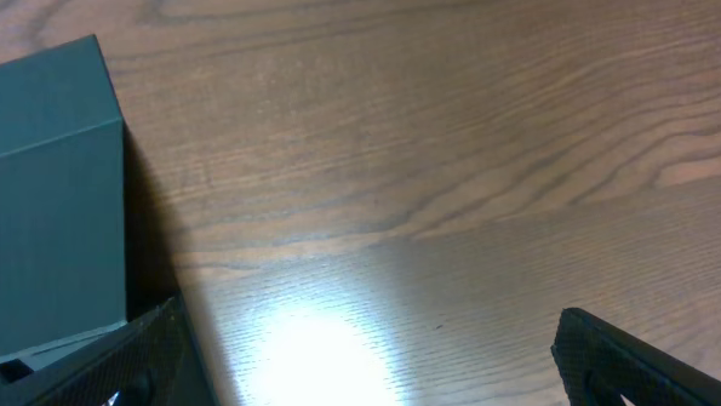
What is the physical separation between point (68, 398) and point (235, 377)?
0.35 metres

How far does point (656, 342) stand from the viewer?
1.189 ft

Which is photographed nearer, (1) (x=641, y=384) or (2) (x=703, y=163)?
(1) (x=641, y=384)

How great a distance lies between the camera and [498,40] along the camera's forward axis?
34.1cm

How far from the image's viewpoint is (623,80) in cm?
34.2

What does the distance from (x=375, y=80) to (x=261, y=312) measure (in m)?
0.24

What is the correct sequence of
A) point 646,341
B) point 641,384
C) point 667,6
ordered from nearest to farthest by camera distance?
1. point 641,384
2. point 667,6
3. point 646,341

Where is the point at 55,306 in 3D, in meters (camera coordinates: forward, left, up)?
(0.297, 0.230, -0.078)

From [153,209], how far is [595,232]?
405 millimetres

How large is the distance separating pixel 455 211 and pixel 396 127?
0.301 feet

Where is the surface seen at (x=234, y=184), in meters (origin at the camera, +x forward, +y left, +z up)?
(0.358, 0.114, 0.017)

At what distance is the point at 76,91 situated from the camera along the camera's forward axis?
1.159 ft

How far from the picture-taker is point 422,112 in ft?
1.14

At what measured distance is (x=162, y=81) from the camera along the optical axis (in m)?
0.35

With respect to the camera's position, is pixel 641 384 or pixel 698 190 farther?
pixel 698 190

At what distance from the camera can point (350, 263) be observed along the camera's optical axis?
14.24 inches

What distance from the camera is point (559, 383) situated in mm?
367

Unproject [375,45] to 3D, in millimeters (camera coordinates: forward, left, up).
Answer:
(344, -13, 139)

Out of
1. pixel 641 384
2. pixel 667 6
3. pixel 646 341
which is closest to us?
pixel 641 384

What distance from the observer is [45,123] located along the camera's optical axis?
35.6cm

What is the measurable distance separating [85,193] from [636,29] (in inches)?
19.51

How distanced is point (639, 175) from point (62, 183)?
0.51m
